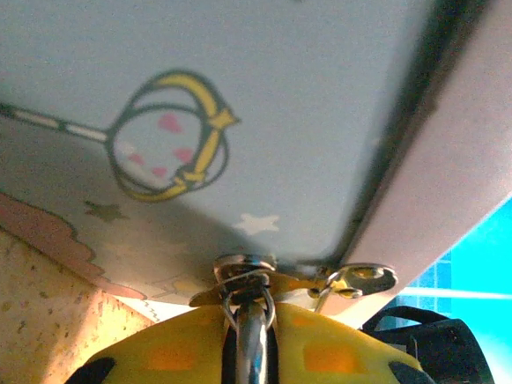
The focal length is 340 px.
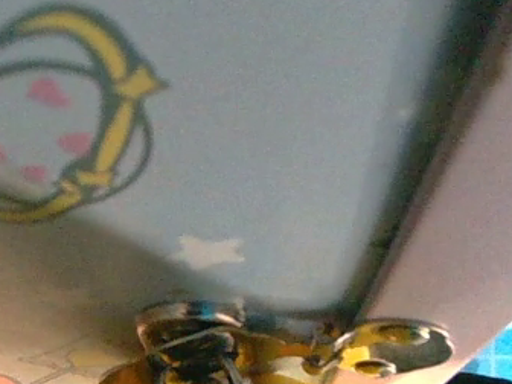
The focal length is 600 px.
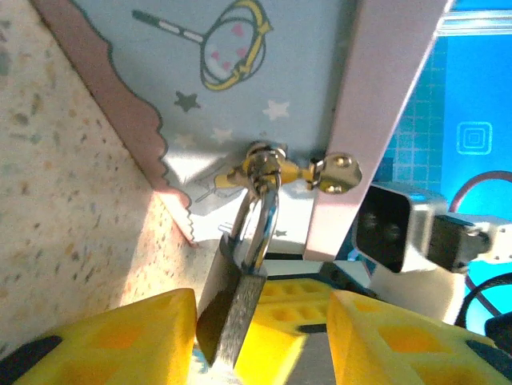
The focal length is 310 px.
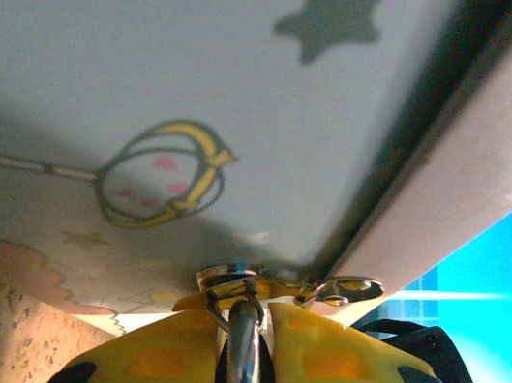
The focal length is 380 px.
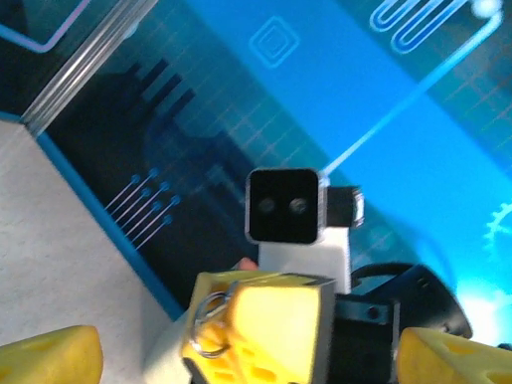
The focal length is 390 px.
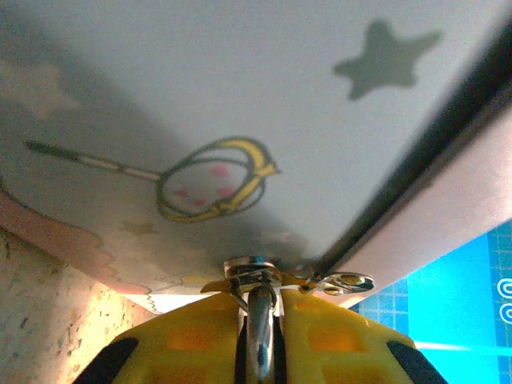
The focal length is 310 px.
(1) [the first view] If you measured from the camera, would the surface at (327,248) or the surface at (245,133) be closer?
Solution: Going with the surface at (245,133).
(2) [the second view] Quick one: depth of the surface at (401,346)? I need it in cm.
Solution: Its depth is about 7.8 cm.
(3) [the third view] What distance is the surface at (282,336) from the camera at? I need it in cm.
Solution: Roughly 12.1 cm from the viewpoint.
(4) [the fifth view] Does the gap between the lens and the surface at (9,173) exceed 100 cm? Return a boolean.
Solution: false
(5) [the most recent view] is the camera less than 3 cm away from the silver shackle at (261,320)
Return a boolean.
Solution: false
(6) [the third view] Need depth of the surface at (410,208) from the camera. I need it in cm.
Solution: That's 15.5 cm.
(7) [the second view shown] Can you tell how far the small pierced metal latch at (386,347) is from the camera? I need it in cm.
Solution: It's roughly 8.0 cm from the lens.
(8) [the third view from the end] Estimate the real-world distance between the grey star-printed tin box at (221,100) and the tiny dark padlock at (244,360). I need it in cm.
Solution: They're about 4.5 cm apart.
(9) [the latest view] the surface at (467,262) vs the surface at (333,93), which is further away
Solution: The surface at (467,262) is further away.
